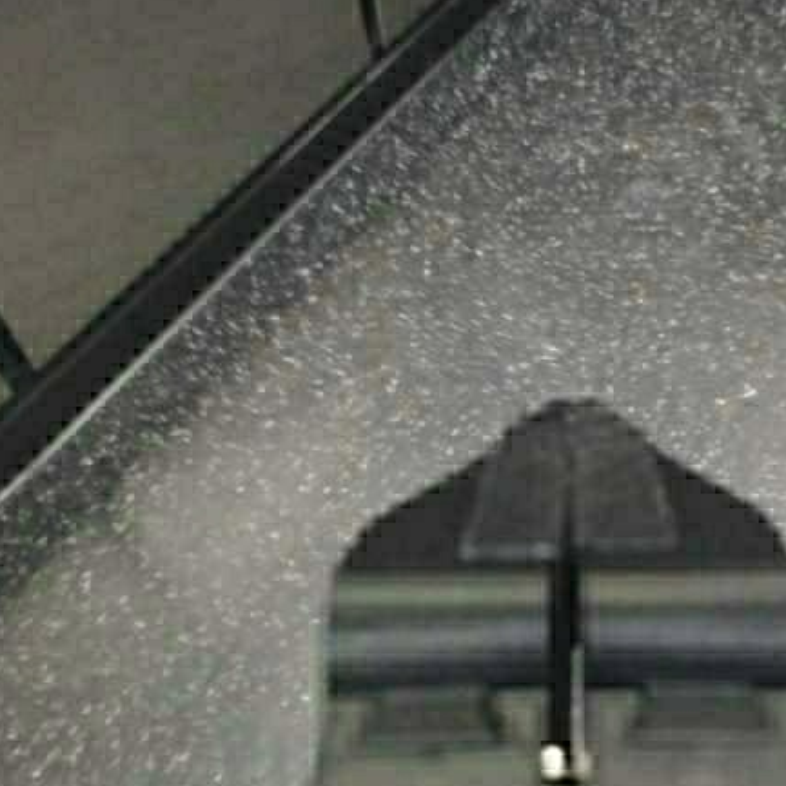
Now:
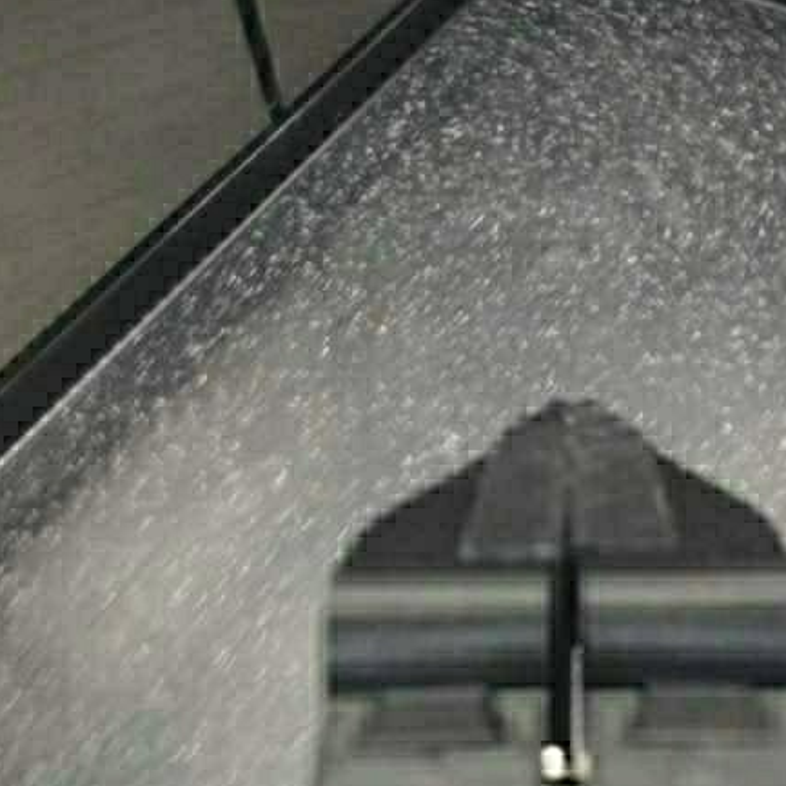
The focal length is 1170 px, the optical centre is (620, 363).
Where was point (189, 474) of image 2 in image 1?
[304, 383]
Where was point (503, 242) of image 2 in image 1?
[589, 174]
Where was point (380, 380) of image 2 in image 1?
[479, 298]
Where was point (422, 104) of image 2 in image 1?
[506, 51]
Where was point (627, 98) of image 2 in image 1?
[701, 45]
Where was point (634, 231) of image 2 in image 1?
[714, 164]
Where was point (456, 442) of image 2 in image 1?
[554, 353]
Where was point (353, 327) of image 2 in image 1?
[451, 252]
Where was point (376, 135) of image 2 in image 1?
[464, 79]
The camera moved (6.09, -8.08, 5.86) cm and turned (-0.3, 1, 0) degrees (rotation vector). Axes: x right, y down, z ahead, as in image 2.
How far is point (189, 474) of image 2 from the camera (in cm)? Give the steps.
Same point in image 1: (304, 383)
Lens distortion: small
Corrected for the turn = (304, 383) rotated by (0.3, -1, 0) degrees = (282, 377)
Shift in y = 377 - 474 = -97 px
Pixels from centre = 377 - 363 = 14 px
Depth = (focal length * move down - pixels from centre * move ahead) / shift = (1170 * (-8.08) - 14 * 5.86) / (-97) = (-9453.6 - 82.04) / (-97) = -9535.64 / (-97) = 98.3 cm
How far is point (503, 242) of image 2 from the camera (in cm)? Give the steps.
Same point in image 1: (589, 174)
Lens distortion: small
Corrected for the turn = (589, 174) rotated by (0.3, -1, 0) degrees = (569, 168)
Shift in y = 168 - 242 = -74 px
Pixels from centre = 168 - 363 = -195 px
Depth = (focal length * move down - pixels from centre * move ahead) / shift = (1170 * (-8.08) - (-195) * 5.86) / (-74) = (-9453.6 - (-1142.7)) / (-74) = -8310.9 / (-74) = 112.3 cm
